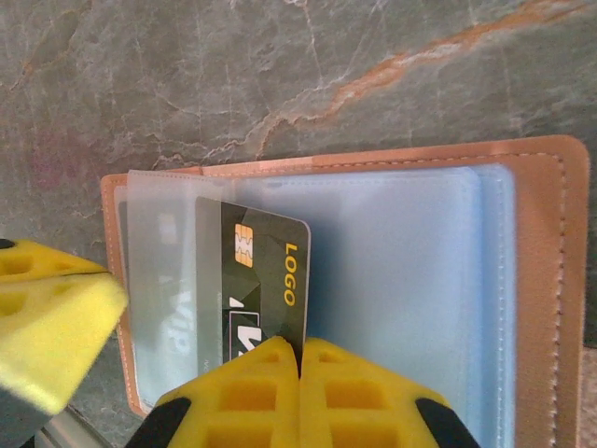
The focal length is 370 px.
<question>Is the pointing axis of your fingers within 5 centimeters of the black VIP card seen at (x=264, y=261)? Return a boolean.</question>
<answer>true</answer>
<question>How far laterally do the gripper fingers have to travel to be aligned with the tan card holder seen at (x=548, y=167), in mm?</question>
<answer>Close to 48 millimeters right.</answer>
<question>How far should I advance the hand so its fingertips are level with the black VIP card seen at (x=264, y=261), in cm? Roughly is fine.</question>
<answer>1 centimeter forward.</answer>
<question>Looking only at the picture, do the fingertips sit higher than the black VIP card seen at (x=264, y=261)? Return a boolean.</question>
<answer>False.</answer>
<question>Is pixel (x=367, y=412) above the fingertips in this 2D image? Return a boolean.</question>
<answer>False.</answer>
